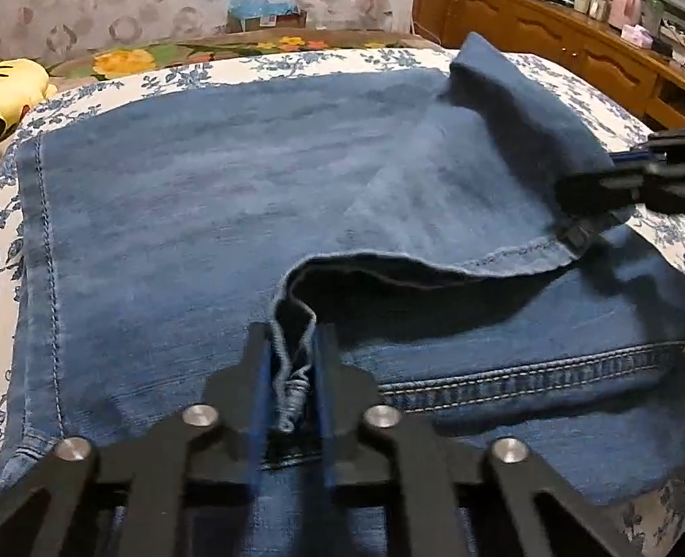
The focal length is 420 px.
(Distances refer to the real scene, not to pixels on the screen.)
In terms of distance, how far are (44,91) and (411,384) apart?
1.12 meters

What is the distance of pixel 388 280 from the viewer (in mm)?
143

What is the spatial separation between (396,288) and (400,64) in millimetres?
311

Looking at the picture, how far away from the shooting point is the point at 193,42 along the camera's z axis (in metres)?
1.14

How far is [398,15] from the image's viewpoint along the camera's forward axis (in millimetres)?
1942

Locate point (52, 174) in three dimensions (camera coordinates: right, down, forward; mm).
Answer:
(-136, -47, 158)

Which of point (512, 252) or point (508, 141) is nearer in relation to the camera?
point (512, 252)

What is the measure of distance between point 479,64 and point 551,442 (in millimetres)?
201

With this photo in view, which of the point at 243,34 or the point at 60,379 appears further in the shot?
the point at 243,34

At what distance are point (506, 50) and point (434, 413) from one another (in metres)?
1.83

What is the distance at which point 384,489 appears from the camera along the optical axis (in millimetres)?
67

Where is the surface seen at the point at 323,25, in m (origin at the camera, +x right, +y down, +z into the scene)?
(-0.066, -1.275, 1.844)

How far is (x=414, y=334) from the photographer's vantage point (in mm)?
142

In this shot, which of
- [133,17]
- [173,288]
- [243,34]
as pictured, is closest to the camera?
[173,288]

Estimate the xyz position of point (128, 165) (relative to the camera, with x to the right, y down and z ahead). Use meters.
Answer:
(-0.100, -0.052, 0.172)

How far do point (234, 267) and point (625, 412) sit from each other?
0.549 feet

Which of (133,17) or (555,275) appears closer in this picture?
(555,275)

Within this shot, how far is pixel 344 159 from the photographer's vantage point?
0.643 ft

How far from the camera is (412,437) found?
0.240 ft

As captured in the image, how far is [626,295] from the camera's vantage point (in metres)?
0.17

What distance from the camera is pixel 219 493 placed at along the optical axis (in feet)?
0.21

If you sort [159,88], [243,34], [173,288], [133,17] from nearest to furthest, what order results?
[173,288], [159,88], [243,34], [133,17]

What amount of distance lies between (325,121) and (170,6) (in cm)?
189.5
